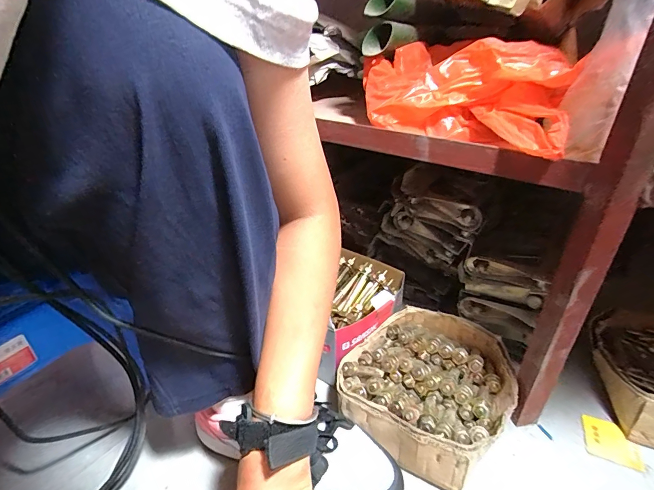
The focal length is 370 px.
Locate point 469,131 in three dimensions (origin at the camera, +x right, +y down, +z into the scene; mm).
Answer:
(164, -131, 432)

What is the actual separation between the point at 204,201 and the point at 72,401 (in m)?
0.455

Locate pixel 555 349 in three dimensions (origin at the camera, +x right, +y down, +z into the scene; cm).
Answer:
(24.6, 11.3, 40.3)

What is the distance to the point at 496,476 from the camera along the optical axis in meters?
0.423

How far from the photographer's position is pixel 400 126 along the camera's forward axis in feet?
1.443

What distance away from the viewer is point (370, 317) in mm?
521

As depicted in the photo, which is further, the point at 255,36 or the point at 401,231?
the point at 401,231

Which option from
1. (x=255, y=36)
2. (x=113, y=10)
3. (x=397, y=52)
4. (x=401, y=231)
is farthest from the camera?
(x=401, y=231)

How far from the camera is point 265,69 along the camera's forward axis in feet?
0.704

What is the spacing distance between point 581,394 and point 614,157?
340mm

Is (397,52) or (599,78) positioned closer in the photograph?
(599,78)

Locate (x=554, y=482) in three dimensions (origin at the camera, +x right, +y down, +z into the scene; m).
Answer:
(0.250, 0.260, 0.411)

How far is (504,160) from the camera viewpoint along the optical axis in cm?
36.8

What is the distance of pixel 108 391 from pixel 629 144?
25.59 inches

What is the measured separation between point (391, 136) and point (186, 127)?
12.04 inches

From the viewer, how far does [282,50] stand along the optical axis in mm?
213

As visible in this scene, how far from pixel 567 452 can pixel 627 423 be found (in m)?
0.082

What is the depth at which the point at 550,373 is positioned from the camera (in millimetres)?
424

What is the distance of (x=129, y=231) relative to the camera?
210 mm

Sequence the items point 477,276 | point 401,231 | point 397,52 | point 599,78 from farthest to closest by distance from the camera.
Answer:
point 401,231 → point 477,276 → point 397,52 → point 599,78

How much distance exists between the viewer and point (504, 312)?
21.39 inches

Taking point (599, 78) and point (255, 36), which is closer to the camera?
point (255, 36)

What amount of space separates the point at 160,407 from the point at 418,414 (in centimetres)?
27.3
